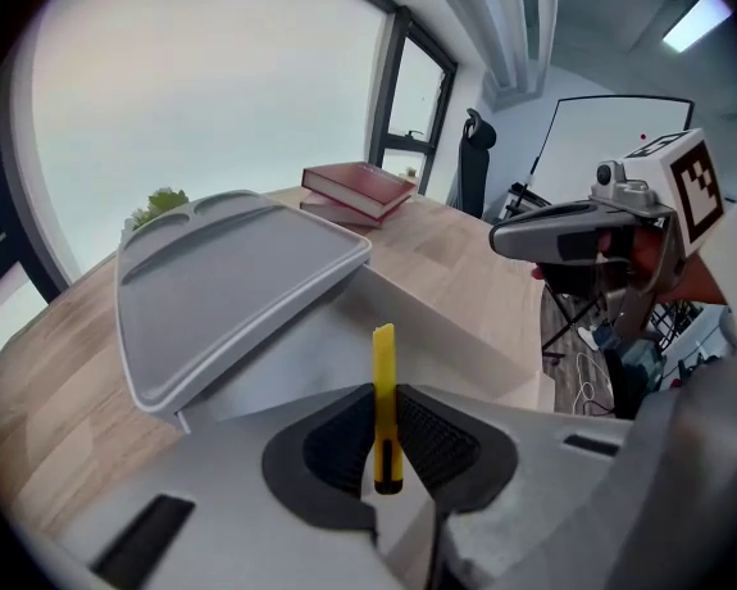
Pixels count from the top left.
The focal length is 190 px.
Tell me how far into the scene the surface at 264,202 sits, measured from the camera.
=> The surface at 264,202 sits about 220 millimeters away.
Where along the depth axis is the surface at 345,118, counting from the camera?
=> The depth is 806 millimeters.
Camera distance of the surface at 446,358?
=> Estimated at 159 millimeters.
